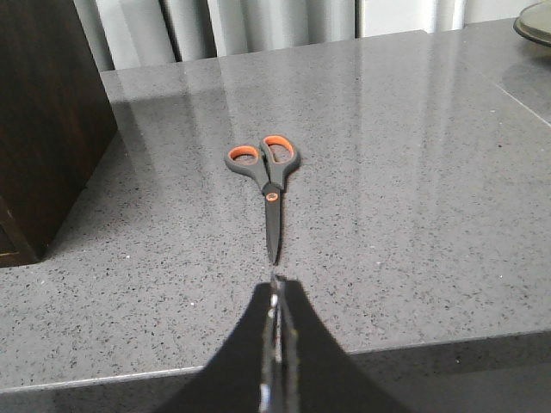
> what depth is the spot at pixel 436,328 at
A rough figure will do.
Depth: 27 cm.
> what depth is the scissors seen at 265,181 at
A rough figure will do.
Depth: 41 cm.
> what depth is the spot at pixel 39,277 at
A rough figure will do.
Depth: 34 cm.
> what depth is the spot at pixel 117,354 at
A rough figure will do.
Depth: 28 cm.
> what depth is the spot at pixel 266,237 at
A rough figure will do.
Depth: 35 cm.
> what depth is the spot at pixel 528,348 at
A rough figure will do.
Depth: 26 cm.
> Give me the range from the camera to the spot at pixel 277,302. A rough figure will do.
About 10 cm.
